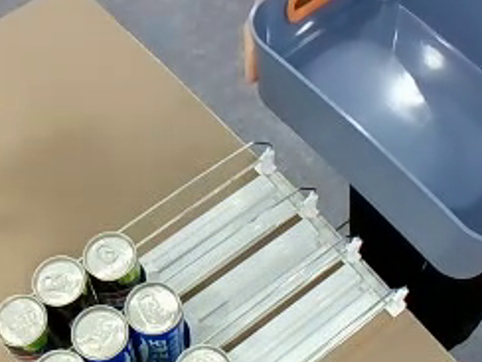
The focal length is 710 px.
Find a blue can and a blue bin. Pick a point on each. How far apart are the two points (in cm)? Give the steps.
Blue can: pixel (155, 309), depth ≈ 63.0 cm
Blue bin: pixel (439, 101), depth ≈ 62.4 cm
Difference across the image ≈ 32.6 cm
Depth difference = 63.0 - 62.4 = 0.6 cm
Distance = √(difference across the image² + depth difference²) = √(32.6² + 0.6²) = 32.6 cm
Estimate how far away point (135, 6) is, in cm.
211.1
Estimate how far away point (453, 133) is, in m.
0.61
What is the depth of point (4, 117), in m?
0.89
